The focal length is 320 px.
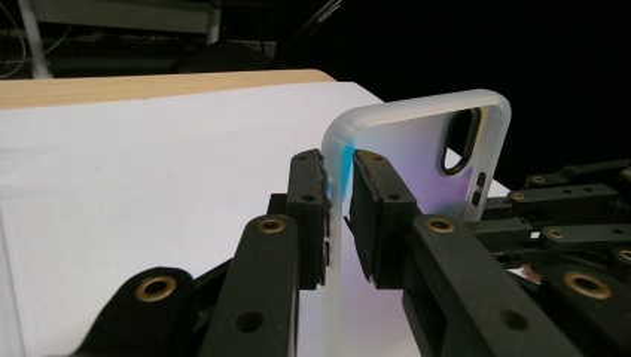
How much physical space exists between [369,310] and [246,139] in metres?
0.295

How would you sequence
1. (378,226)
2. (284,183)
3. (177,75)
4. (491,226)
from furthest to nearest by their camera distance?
1. (177,75)
2. (284,183)
3. (491,226)
4. (378,226)

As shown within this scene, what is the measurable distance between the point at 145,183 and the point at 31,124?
131mm

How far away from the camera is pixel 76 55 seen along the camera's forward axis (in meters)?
1.580

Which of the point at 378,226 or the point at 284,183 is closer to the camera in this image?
the point at 378,226

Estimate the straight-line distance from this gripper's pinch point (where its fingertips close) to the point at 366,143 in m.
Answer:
0.019

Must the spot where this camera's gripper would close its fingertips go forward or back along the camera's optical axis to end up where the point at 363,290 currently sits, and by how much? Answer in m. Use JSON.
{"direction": "forward", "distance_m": 0.018}

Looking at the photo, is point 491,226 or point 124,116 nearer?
point 491,226

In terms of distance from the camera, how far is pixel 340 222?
3.97 inches

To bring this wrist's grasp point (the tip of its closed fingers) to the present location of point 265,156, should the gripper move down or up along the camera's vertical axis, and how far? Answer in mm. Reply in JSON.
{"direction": "up", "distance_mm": 27}

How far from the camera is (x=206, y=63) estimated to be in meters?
0.964

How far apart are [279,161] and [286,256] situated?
0.320 meters

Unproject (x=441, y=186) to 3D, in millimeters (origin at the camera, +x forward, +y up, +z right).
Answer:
(138, -3, 54)

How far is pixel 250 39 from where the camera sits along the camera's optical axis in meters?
2.246

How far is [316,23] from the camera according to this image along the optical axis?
0.736 metres

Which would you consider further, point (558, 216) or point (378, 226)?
point (558, 216)

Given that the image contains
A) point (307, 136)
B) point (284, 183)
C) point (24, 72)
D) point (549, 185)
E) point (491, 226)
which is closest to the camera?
point (491, 226)

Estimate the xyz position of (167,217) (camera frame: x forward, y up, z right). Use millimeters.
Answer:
(276, -34, -126)

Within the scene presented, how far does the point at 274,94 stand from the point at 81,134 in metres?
0.265

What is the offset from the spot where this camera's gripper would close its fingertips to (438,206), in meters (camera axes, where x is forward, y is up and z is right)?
(0.031, -0.010, 0.045)

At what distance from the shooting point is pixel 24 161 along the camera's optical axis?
0.276 meters

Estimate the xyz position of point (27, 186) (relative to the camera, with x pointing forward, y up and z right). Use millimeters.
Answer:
(258, -7, -232)

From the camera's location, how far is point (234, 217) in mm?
297

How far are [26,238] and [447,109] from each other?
284 millimetres

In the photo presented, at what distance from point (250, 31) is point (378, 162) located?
7.729 feet

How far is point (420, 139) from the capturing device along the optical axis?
127 mm

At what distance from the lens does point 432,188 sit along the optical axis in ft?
0.451
